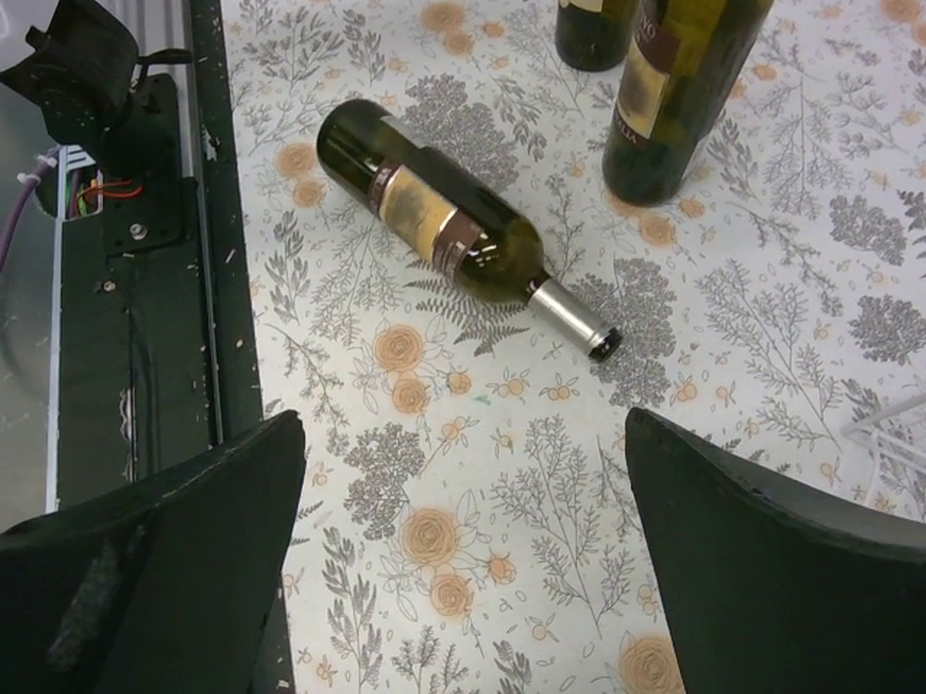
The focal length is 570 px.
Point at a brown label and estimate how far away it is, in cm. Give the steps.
Position in the image: (426, 220)
Edges: (402, 238), (439, 193)
Size in pixels = √((439 − 402)² + (238 − 193)²) = 58 px
Physical size ≈ 4.5 cm
Distance = focal length × physical size ÷ size in pixels = 570 × 4.5 ÷ 58 = 44.2 cm
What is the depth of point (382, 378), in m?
0.449
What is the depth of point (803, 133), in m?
0.508
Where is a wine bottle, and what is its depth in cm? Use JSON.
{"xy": [593, 28], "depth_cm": 50.0}
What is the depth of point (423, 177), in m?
0.413
